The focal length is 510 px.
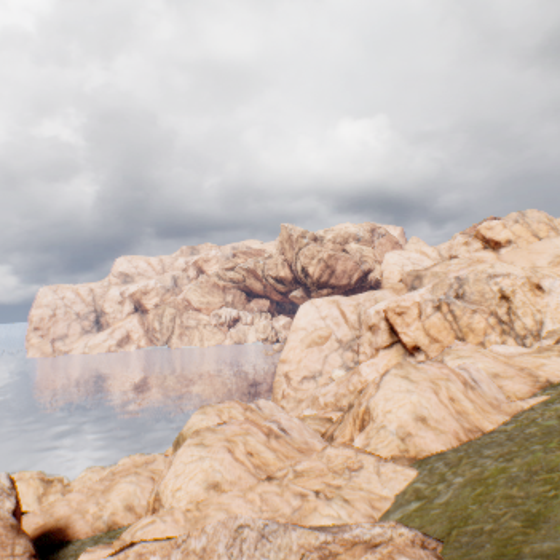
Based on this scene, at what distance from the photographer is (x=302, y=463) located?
99.7 feet

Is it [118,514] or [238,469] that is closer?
[238,469]

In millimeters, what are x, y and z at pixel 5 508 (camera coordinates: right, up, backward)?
(-17393, -14016, -34018)

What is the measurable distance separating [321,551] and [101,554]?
1144 centimetres

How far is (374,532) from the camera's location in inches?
820

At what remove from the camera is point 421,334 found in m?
80.9

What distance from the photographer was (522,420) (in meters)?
39.1

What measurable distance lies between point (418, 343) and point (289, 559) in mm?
64853

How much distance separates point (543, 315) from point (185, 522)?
6651 cm

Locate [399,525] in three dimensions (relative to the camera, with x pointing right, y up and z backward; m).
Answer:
(4.44, -9.04, -21.36)

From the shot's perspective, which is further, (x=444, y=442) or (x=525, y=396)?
(x=525, y=396)

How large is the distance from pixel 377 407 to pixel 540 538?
2016 cm

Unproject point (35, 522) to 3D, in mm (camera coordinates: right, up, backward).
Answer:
(-19229, -18494, -42526)

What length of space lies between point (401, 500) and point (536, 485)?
6859 mm

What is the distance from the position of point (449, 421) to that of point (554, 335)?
1630 inches

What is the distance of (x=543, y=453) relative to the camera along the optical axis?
26584mm

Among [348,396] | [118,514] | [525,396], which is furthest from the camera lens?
[348,396]

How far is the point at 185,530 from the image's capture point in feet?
85.0

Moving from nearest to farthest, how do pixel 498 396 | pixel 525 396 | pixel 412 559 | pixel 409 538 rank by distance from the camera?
pixel 412 559, pixel 409 538, pixel 498 396, pixel 525 396

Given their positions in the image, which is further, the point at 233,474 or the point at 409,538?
the point at 233,474

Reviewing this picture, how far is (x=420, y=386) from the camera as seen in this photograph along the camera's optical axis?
39.7 meters

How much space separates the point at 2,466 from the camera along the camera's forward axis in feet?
249

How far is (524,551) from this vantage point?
59.9 ft
